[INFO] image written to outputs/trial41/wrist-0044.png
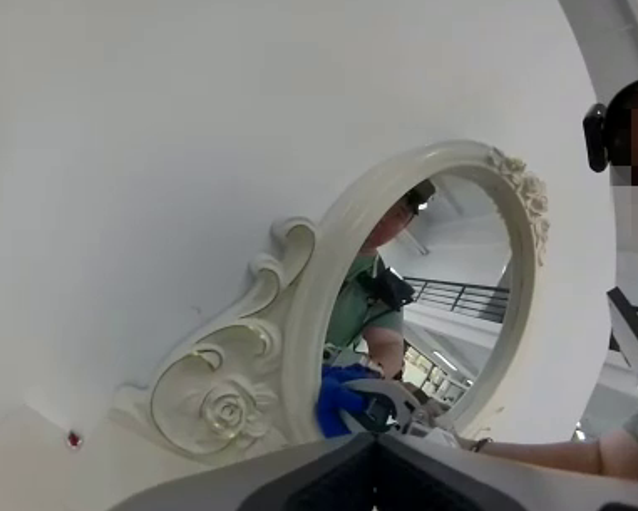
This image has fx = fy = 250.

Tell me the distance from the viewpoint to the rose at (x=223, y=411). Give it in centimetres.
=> About 25 cm
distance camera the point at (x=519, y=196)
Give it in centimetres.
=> About 43 cm
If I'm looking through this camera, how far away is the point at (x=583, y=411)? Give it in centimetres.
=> About 89 cm
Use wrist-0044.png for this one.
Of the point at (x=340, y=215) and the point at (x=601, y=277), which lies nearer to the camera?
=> The point at (x=340, y=215)
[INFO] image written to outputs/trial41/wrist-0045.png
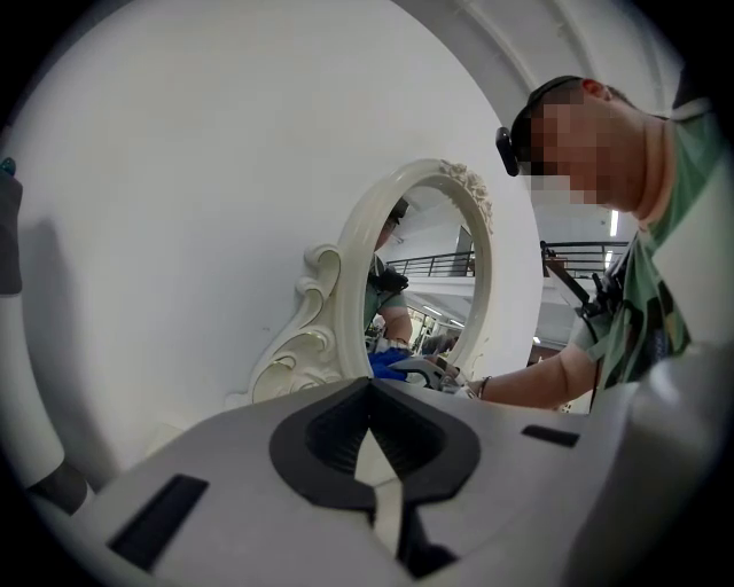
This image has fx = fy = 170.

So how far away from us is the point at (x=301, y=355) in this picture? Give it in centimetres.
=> About 25 cm
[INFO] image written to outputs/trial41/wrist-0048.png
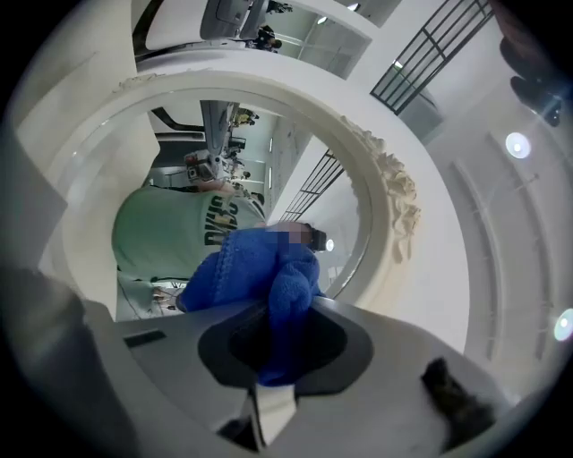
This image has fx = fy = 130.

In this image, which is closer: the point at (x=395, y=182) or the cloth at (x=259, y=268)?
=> The cloth at (x=259, y=268)
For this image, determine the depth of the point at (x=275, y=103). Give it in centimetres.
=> About 25 cm
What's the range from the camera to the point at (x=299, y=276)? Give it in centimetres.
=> About 10 cm
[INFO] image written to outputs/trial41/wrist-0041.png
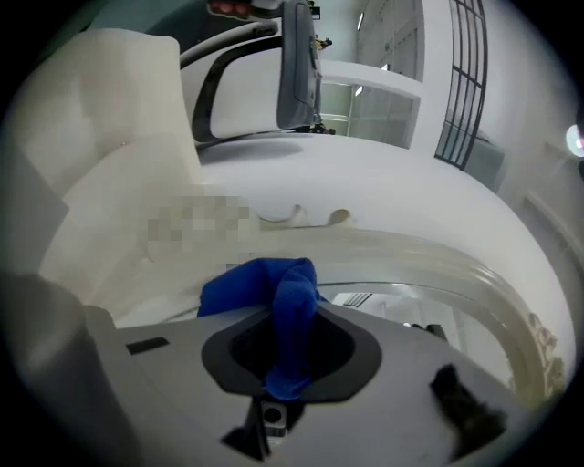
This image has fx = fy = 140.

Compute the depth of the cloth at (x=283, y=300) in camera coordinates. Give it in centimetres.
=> About 8 cm
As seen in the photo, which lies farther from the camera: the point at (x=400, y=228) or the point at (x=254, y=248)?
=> The point at (x=400, y=228)
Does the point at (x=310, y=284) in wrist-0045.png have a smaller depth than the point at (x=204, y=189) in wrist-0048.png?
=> Yep
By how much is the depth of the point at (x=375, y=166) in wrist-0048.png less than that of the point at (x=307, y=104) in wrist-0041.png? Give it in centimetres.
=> 21 cm
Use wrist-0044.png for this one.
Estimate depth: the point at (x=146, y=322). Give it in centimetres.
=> About 28 cm
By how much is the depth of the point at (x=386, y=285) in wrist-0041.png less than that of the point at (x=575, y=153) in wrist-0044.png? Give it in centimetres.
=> 52 cm
